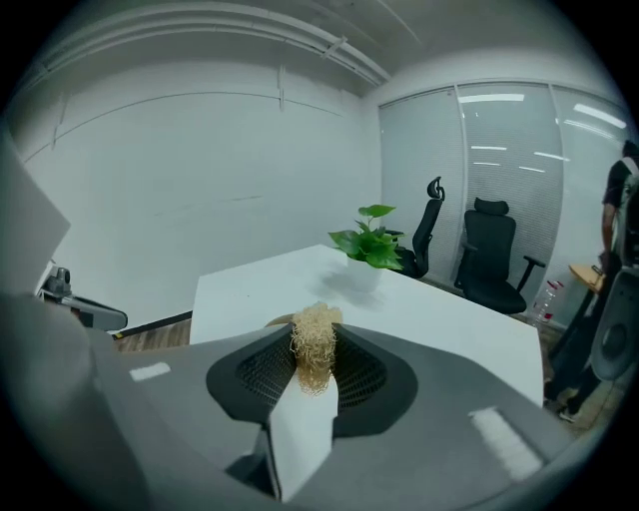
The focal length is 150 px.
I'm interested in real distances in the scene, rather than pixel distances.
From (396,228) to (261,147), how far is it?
6.170ft

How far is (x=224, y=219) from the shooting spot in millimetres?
1185

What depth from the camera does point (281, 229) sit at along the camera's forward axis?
4.926 feet

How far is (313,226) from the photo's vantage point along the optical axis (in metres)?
1.690

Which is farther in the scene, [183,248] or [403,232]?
[403,232]

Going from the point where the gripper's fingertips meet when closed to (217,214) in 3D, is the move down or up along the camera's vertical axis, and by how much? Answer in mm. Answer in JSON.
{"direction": "up", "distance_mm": 374}

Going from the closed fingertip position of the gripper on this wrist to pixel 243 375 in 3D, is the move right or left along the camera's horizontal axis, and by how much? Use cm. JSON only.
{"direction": "left", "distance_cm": 2.4}

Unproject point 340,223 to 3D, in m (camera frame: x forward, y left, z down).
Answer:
(1.882, -0.280, -0.358)

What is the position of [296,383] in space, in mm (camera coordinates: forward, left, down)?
(178, 33, 194)

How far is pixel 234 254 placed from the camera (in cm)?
131.6

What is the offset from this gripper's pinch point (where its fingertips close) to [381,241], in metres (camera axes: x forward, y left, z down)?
(0.223, -0.151, -0.076)

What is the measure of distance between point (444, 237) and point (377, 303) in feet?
5.588

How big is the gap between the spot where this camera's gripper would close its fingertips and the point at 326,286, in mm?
321

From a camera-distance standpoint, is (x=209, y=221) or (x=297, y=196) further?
(x=297, y=196)

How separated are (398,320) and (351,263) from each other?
0.553ft

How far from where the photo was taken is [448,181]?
4.038ft

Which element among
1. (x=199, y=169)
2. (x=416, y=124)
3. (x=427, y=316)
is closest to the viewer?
(x=427, y=316)

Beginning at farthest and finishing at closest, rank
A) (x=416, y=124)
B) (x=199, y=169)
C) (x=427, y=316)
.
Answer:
(x=416, y=124) > (x=199, y=169) > (x=427, y=316)

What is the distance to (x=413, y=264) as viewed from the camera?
119.5 centimetres

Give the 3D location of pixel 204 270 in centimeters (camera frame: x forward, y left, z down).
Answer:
(119.1, 105.7, 18.3)

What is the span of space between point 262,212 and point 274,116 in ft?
3.157

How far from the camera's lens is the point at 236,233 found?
1.275 meters

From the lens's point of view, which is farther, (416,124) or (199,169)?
(416,124)

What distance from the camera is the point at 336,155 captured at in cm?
158.5

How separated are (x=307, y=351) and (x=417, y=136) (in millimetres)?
2228

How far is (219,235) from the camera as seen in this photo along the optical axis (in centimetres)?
119.6

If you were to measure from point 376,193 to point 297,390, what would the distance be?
2257 millimetres
